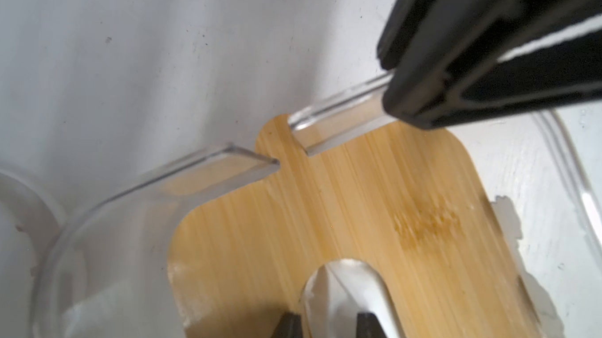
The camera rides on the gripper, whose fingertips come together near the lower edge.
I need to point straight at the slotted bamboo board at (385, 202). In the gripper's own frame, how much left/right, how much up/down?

right: 1.8 centimeters and up: 3.0 centimeters

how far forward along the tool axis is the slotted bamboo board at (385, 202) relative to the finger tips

2.0 centimeters

